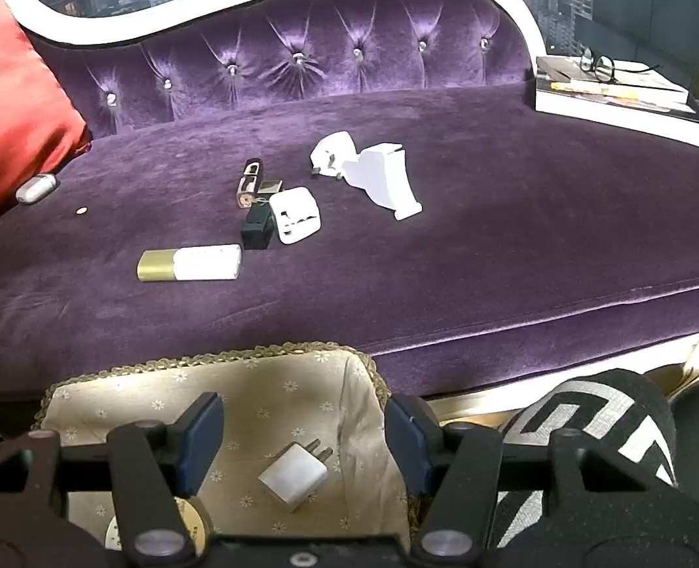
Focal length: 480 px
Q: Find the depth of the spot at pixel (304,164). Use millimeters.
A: 498 millimeters
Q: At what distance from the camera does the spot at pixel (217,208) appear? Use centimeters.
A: 44.6 centimeters
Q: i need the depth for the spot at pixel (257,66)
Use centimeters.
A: 65.3 centimeters
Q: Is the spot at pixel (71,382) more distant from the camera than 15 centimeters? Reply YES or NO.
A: YES
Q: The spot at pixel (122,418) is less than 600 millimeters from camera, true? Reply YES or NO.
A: YES
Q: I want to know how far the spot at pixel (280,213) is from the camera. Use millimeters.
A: 375 millimeters
